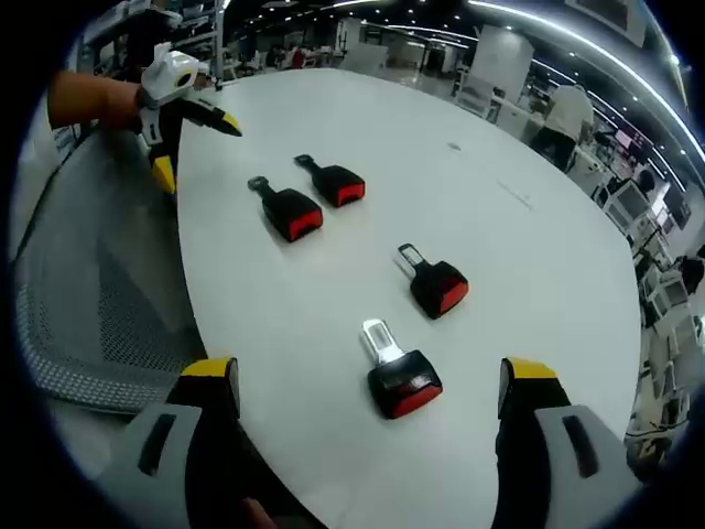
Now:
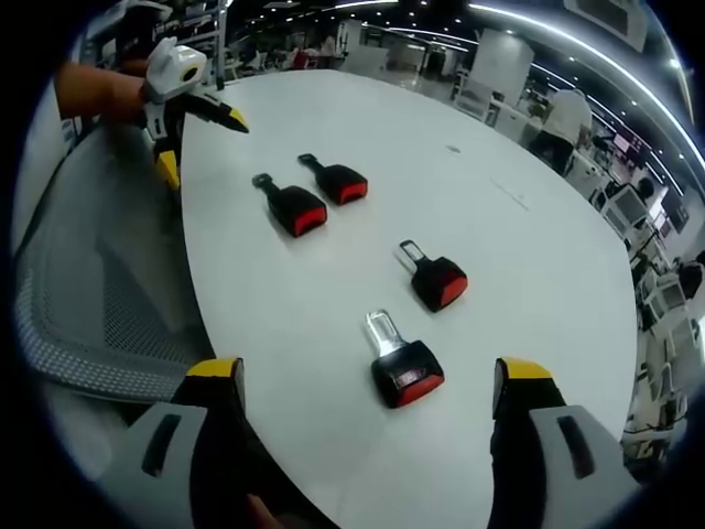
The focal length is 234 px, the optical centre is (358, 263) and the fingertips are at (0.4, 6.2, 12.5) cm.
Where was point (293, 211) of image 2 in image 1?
[288, 215]
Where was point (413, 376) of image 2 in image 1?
[410, 387]
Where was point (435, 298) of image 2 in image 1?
[434, 304]
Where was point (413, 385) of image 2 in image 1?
[411, 395]
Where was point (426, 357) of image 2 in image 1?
[424, 367]
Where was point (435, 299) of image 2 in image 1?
[434, 305]
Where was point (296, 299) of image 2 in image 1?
[292, 306]
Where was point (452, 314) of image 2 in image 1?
[452, 320]
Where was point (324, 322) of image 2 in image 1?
[320, 330]
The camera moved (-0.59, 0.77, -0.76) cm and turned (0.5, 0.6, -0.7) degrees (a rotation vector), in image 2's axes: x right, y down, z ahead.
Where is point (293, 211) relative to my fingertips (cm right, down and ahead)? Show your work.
In image 1: (288, 215)
Lens distortion: small
Without the rotation = (288, 215) rotated by (-0.5, -0.6, 0.7) degrees = (286, 216)
Shift in x = 286 − 293 = -7 px, too small to triangulate
Depth by eye ≈ 25.8 cm
Right of the camera ≈ -7.5 cm
Down from the camera ≈ -6.0 cm
From the fingertips = (right, down, depth) − fingertips = (-7.5, -6.0, 25.8) − (0.4, 6.2, 12.5) = (-7.9, -12.2, 13.3) cm
Between the fingers? no
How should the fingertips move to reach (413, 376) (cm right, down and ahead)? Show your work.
In image 1: (410, 387)
Lens distortion: too large to triangulate
Depth by eye ≈ 17.0 cm
Right of the camera ≈ 4.4 cm
Down from the camera ≈ 9.2 cm
From the fingertips = (right, down, depth) − fingertips = (4.4, 9.2, 17.0) − (0.4, 6.2, 12.5) = (4.0, 3.0, 4.5) cm
Between the fingers? no
